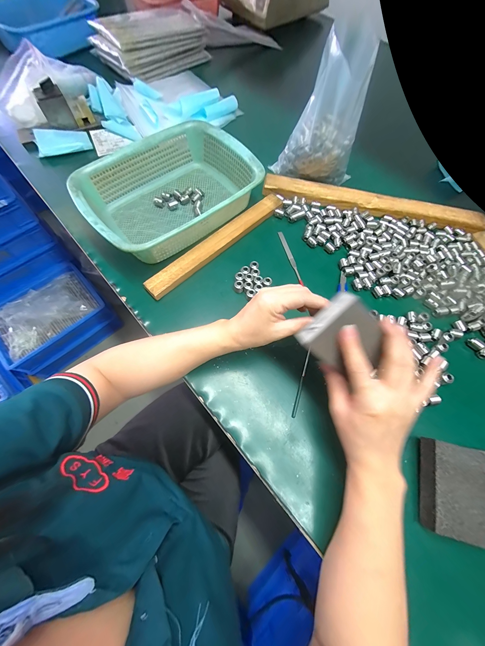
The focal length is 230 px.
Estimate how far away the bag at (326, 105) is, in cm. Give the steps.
Opposite edges: (366, 20), (297, 178)
True size ≈ 30.5 cm
Size in the image = √((366 − 297)² + (178 − 20)²) = 172 px
Distance from the camera = focal length × true size ÷ size in the image = 230 × 30.5 ÷ 172 = 40.8 cm
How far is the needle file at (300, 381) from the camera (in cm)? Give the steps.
Opposite edges: (309, 351), (292, 418)
True size ≈ 10.2 cm
Size in the image = √((309 − 292)² + (418 − 351)²) = 69 px
Distance from the camera = focal length × true size ÷ size in the image = 230 × 10.2 ÷ 69 = 34.0 cm
